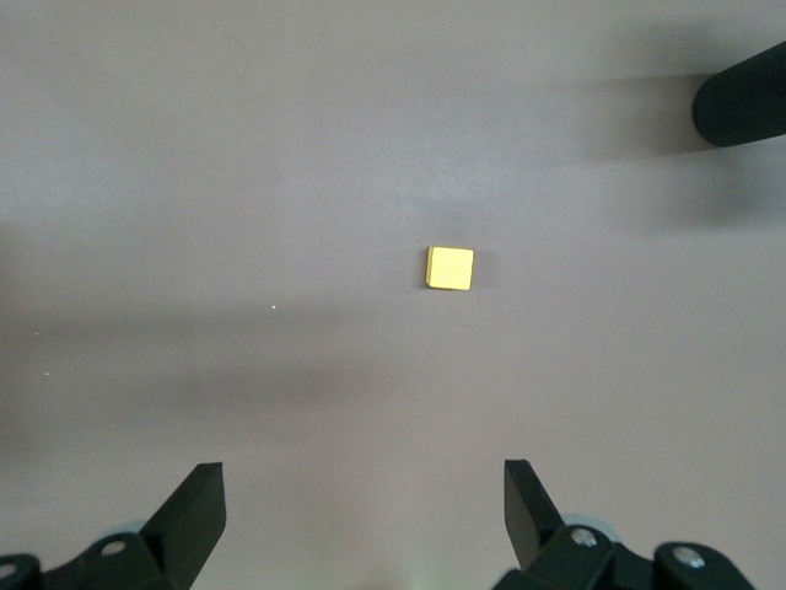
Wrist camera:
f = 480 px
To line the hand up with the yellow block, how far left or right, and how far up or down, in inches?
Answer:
3.2 to the right, then 1.7 up
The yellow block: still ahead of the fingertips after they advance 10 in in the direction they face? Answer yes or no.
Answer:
Yes
